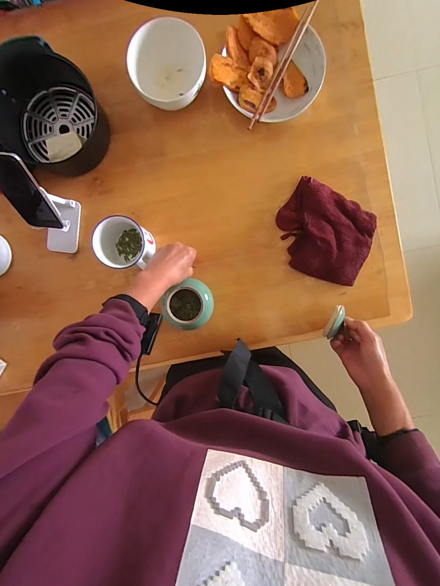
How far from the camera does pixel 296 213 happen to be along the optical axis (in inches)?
20.89

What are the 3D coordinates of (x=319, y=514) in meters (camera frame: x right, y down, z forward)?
(0.075, 0.166, 0.200)

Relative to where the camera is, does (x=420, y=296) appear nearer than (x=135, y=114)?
No

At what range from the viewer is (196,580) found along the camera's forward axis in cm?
15.5

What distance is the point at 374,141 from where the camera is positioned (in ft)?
1.78

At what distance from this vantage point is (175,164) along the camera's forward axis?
56.8cm

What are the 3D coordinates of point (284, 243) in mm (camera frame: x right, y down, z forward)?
(135, -103, 557)

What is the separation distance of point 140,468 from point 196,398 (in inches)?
5.70

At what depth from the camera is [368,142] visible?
0.54m

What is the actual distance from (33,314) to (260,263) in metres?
0.52

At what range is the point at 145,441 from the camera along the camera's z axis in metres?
0.26

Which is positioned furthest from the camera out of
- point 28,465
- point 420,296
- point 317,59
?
point 420,296

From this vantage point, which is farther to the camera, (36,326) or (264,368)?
(36,326)

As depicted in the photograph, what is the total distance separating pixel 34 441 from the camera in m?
0.23

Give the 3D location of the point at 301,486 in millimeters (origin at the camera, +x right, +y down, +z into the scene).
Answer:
(67, 160, 221)

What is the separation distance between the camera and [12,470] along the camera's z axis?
0.21 m

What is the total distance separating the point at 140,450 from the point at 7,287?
1.866 ft

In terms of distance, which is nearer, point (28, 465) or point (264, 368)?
point (28, 465)

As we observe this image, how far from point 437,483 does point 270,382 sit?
0.22 metres

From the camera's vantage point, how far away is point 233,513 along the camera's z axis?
7.59 inches

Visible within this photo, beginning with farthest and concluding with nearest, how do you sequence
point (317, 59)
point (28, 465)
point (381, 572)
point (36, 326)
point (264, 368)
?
1. point (36, 326)
2. point (317, 59)
3. point (264, 368)
4. point (28, 465)
5. point (381, 572)

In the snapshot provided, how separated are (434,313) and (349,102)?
138.4cm

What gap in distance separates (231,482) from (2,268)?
663 millimetres
